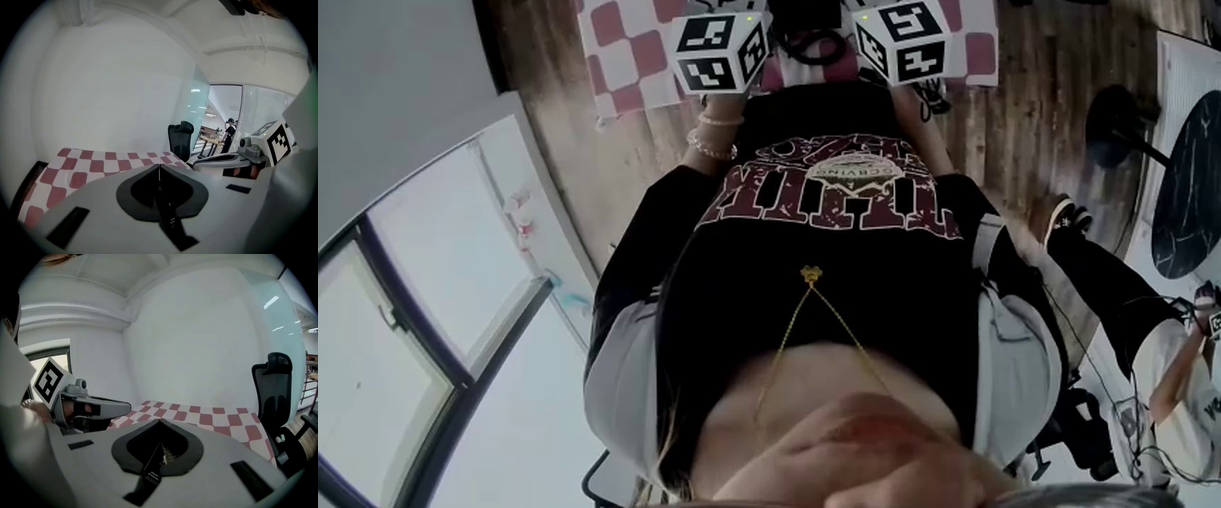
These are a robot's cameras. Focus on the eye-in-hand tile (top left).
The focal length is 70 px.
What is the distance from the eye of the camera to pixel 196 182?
0.05 meters

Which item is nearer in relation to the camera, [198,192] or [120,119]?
[198,192]

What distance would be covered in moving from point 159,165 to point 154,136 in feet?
3.80

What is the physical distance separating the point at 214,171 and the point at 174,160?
1.517ft

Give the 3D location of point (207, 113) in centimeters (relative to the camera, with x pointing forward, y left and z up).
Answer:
(409.5, -299.1, 83.7)

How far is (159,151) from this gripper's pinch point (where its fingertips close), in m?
1.36

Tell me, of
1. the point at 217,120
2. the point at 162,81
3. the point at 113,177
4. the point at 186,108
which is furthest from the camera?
the point at 217,120

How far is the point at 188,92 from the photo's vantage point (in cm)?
139.3

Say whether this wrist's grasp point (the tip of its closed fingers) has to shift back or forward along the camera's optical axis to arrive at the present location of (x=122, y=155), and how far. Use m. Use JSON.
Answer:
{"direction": "forward", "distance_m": 0.309}

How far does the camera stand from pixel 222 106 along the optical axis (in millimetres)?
2728

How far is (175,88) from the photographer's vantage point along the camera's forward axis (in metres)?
1.22

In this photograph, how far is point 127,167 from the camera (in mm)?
343

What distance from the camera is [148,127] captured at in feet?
3.75

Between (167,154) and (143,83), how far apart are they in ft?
3.03

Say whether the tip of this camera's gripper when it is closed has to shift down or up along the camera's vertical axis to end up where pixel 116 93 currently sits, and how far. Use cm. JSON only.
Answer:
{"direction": "up", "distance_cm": 45.9}

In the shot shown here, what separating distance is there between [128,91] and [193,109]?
140.5 cm

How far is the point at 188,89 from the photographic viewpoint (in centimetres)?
136.8

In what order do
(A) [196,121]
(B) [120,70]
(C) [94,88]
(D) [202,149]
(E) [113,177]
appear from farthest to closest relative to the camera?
(D) [202,149] → (A) [196,121] → (B) [120,70] → (C) [94,88] → (E) [113,177]

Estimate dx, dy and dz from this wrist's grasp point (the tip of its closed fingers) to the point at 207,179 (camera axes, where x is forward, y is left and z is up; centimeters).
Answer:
(-5.9, -3.5, 0.8)

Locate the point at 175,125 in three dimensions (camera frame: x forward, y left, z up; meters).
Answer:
(1.032, -0.246, 0.024)

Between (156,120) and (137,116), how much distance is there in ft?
1.07

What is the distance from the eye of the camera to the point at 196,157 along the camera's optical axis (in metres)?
2.62

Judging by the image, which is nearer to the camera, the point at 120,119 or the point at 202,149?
the point at 120,119

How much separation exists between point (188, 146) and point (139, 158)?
3.117 ft

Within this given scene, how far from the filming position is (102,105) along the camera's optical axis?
28.72 inches

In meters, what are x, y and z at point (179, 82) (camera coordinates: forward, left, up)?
(1.218, -0.381, 0.816)

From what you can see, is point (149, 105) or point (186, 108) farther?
point (186, 108)
